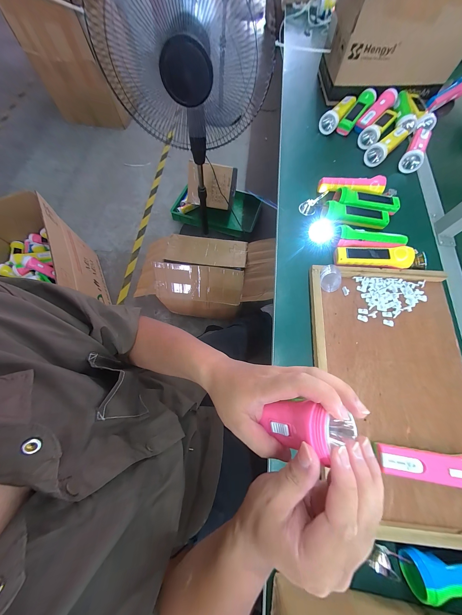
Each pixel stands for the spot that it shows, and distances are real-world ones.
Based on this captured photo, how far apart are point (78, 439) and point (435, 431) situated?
56.4 cm

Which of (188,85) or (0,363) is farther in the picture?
(188,85)

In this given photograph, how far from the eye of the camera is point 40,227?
3.380 feet

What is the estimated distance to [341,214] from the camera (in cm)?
51.0

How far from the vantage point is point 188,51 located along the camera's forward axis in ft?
1.50

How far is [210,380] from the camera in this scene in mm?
239

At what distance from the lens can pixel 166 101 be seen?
538 mm

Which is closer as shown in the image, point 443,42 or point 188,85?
point 188,85

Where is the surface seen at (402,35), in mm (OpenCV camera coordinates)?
(470, -747, 571)

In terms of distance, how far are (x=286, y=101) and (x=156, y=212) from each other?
1029 millimetres

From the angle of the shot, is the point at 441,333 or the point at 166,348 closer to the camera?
the point at 166,348

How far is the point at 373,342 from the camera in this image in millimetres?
431

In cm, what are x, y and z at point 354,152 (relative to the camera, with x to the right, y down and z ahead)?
(37.3, -46.8, 62.8)

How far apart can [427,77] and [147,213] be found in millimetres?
1458

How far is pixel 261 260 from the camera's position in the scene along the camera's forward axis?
0.96m

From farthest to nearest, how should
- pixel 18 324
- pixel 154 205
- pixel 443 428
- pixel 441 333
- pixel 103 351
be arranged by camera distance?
pixel 154 205 > pixel 441 333 > pixel 443 428 > pixel 103 351 > pixel 18 324

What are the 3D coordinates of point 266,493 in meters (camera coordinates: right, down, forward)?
(0.029, 0.152, 0.170)

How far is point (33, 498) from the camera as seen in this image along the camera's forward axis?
17.3cm

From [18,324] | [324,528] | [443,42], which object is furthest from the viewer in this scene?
[443,42]

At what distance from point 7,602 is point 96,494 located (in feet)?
0.37

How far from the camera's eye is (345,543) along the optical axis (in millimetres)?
130

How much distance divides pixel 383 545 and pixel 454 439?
0.713 ft

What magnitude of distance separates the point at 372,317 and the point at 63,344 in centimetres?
54.0
